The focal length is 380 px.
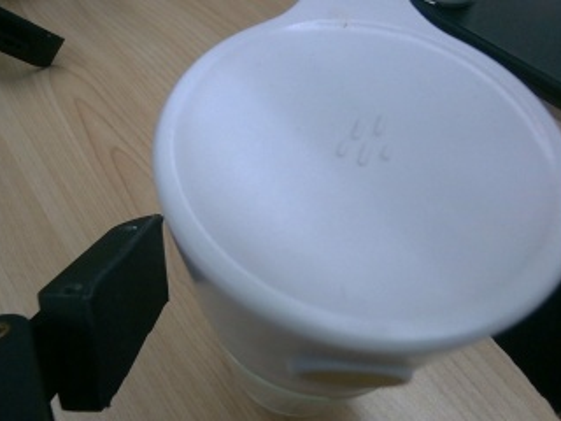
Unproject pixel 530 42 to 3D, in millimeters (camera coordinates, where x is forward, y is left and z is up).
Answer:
(269, -178, 119)

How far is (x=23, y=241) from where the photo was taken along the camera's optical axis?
0.182 meters

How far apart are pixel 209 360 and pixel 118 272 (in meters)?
0.099

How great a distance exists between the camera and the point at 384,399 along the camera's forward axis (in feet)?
0.501

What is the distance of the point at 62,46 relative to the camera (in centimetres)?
26.0

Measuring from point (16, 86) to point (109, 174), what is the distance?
0.100 meters

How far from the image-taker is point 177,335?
16.2cm

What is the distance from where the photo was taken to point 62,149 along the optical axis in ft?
0.698

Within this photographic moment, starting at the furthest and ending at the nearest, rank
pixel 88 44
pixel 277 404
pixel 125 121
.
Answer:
pixel 88 44 > pixel 125 121 > pixel 277 404

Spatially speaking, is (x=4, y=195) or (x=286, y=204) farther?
(x=4, y=195)

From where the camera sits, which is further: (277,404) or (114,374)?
(277,404)

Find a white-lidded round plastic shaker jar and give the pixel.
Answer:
[367, 200]

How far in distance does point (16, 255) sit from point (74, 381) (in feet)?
0.468

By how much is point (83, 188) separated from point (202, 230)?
163 mm

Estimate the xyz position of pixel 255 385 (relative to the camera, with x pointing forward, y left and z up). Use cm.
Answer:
(13.6, 0.9, -6.3)

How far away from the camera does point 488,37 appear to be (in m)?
0.270

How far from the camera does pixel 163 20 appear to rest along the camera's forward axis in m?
0.280

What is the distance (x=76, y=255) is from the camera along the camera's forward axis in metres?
0.180
